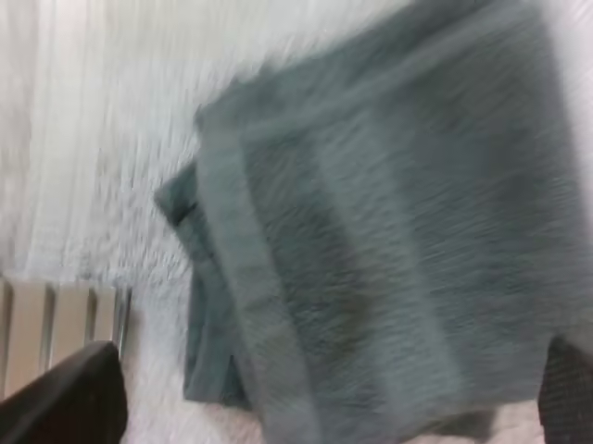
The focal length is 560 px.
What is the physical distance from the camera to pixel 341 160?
216 millimetres

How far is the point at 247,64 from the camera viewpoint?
26.0 cm

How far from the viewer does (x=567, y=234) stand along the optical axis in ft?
0.701

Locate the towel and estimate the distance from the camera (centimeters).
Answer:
(389,232), 21.5 centimeters

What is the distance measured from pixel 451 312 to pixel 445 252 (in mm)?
22

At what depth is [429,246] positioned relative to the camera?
0.215 meters

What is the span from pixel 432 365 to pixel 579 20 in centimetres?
17.3

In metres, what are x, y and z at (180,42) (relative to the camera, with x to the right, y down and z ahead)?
(-0.059, -0.087, 0.260)

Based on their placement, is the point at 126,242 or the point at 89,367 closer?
the point at 89,367

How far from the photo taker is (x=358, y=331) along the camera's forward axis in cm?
21.6

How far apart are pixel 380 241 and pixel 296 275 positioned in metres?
0.035

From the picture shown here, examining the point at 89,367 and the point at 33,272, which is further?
the point at 33,272

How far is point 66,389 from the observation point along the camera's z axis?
0.241ft

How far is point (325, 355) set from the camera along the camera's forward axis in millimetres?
219

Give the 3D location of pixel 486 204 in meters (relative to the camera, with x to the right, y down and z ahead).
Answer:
(0.067, -0.010, 0.214)

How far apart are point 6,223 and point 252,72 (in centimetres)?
13.2

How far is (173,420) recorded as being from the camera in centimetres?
26.0
